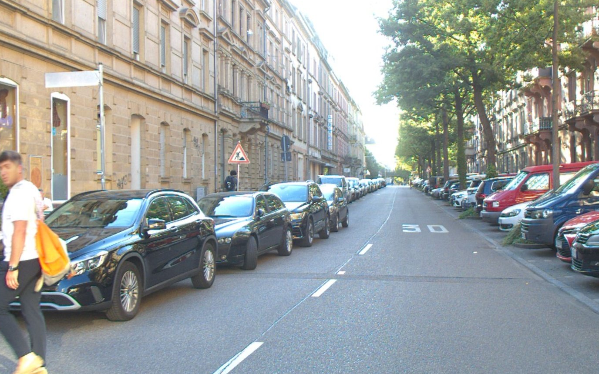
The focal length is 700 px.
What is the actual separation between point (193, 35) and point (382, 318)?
24.8m

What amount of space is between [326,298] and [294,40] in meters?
53.3

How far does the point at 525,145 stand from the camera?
61098mm

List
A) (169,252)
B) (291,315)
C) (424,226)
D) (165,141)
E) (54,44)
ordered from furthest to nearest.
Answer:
(165,141) > (424,226) > (54,44) > (169,252) > (291,315)

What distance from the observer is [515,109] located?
65.9 metres

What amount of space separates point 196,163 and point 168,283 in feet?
73.5

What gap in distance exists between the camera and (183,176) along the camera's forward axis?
97.6 feet

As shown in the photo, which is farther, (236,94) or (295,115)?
(295,115)

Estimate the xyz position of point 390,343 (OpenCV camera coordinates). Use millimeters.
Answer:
(904, 1492, 7014)

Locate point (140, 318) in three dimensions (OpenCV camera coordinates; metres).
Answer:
(-1.91, 1.52, 8.49)

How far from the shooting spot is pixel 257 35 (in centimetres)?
4454

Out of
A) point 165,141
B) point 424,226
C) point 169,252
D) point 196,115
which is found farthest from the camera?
point 196,115

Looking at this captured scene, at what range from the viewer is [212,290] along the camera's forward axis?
10766 mm

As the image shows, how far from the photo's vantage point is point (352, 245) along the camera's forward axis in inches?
715

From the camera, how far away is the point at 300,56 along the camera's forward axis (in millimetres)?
65073

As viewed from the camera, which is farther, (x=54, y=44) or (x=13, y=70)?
(x=54, y=44)

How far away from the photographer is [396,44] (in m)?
30.5

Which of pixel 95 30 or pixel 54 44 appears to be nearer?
pixel 54 44

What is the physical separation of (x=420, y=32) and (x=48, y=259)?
80.4ft

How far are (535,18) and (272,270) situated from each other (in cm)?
1074

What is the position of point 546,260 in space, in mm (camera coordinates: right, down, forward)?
(5047, 1428, 14334)

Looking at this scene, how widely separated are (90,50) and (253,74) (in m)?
22.9

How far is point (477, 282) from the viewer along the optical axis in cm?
1162
